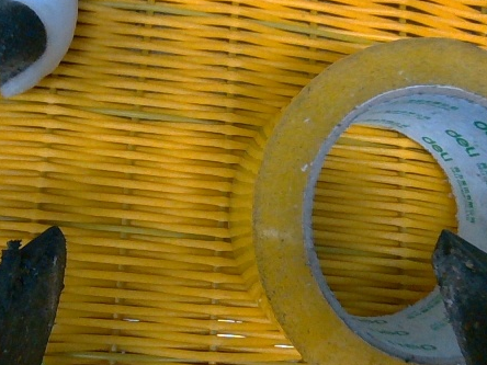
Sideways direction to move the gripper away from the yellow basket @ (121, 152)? Right.
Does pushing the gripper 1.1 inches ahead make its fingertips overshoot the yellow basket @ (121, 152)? No.
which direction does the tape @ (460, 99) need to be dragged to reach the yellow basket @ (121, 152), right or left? Left.
